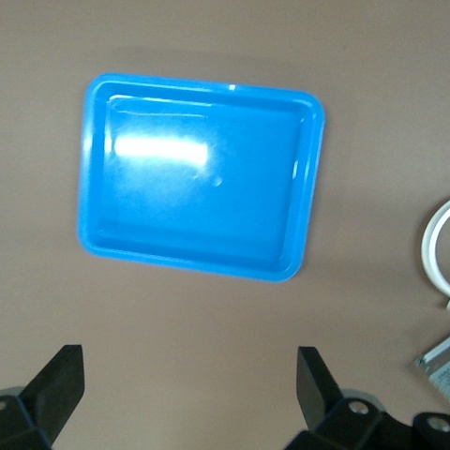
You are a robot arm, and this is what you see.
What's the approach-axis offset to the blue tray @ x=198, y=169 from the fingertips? 38.4 centimeters
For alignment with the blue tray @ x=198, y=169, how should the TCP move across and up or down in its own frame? 1.2 centimeters left, 11.7 centimeters up
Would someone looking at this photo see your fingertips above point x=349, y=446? yes
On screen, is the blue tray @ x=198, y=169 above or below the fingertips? above
